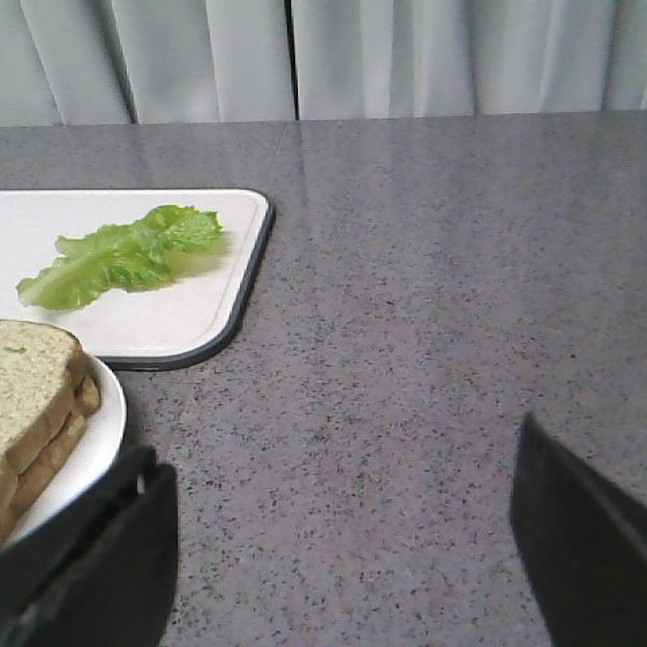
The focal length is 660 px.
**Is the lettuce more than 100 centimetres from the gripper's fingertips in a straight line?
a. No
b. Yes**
a. No

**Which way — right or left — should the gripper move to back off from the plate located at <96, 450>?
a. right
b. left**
a. right

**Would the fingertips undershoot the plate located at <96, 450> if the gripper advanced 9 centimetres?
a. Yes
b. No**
a. Yes

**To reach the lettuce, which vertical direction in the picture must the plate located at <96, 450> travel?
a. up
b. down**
a. up

